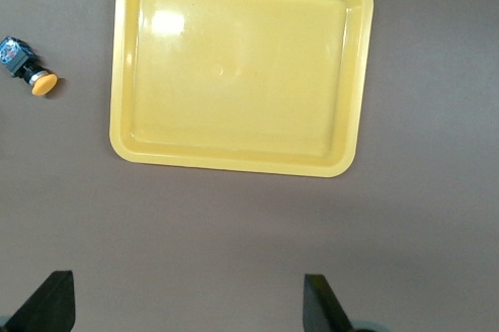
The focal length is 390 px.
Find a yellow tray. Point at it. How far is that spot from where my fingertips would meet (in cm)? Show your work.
Where the fingertips would meet: pixel (192, 282), depth ≈ 16.4 cm
Yellow tray: pixel (239, 65), depth ≈ 54.2 cm
Ahead = object depth - fingertip depth = 54.2 - 16.4 = 37.8 cm
Right of the fingertips ≈ 4.0 cm
Down from the fingertips ≈ -16.3 cm
Distance = √(ahead² + right² + down²) = √(37.8² + 4.0² + (-16.3)²) = 41.4 cm
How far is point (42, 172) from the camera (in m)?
0.563
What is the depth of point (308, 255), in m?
0.577
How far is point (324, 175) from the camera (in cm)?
54.4
